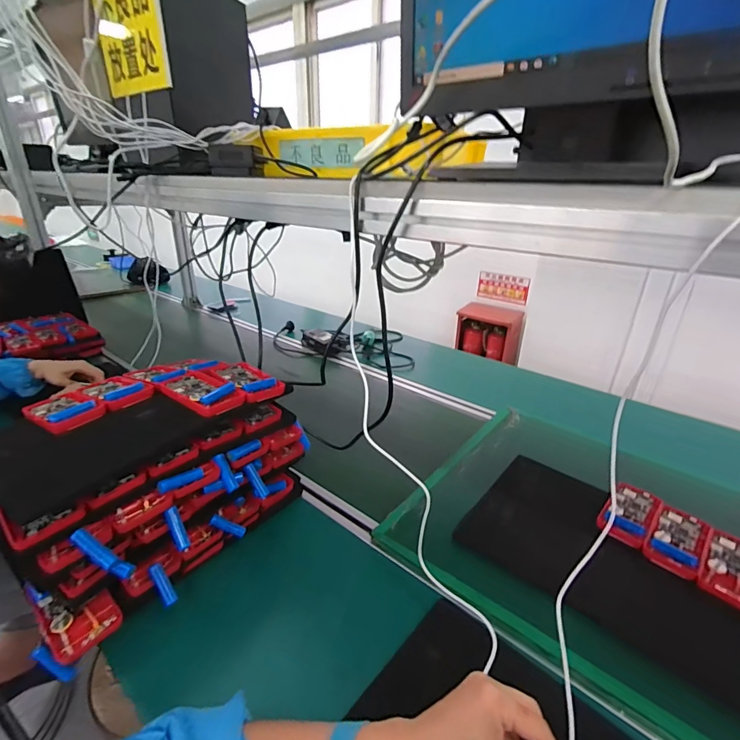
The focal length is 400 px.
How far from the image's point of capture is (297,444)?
632 millimetres

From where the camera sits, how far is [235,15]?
0.796 metres

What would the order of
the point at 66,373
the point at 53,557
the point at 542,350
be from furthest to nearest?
the point at 542,350
the point at 66,373
the point at 53,557

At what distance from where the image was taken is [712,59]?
297 millimetres

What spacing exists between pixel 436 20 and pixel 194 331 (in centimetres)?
156.0

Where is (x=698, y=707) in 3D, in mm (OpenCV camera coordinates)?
(389, 400, 475)

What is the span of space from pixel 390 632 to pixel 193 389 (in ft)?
1.418

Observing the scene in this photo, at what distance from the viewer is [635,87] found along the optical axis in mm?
332

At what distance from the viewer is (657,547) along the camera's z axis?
0.555 m

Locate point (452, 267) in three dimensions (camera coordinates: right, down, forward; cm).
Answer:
(48.4, -60.6, 235.5)

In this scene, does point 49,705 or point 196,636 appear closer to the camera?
point 196,636

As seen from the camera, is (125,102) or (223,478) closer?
(223,478)

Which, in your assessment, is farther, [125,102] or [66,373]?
[66,373]

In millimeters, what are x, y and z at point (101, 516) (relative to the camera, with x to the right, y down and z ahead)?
(-289, 157, 430)

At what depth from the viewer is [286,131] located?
72.6 centimetres

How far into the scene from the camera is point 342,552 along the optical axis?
621 mm

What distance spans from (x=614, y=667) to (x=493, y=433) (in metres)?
0.406

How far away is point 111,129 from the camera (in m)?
0.674

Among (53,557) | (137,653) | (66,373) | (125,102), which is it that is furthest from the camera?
(66,373)

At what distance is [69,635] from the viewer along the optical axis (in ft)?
1.410

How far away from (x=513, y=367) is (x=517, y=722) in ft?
6.555

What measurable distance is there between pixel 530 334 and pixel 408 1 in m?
1.809

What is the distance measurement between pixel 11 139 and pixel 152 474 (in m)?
1.242
